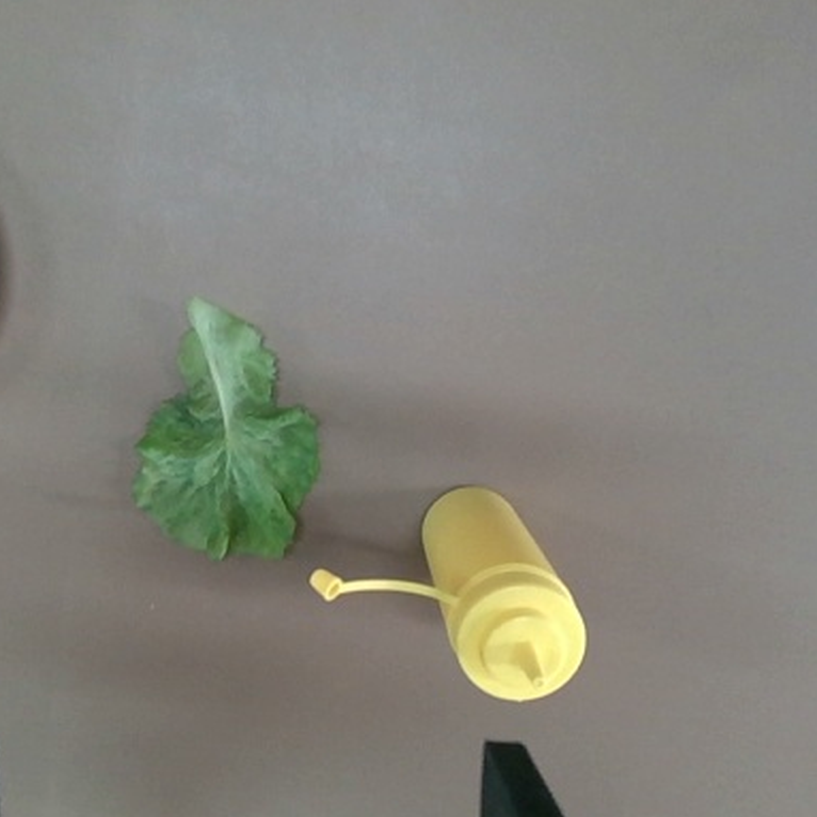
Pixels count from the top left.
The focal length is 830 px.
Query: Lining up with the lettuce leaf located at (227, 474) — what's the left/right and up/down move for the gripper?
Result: In its own frame, the gripper should go toward the lettuce leaf located at (227, 474) by 3 centimetres left and 1 centimetre up.
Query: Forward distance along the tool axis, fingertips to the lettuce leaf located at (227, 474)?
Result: Projected onto the approach axis, the distance from the fingertips to the lettuce leaf located at (227, 474) comes to 37 centimetres.
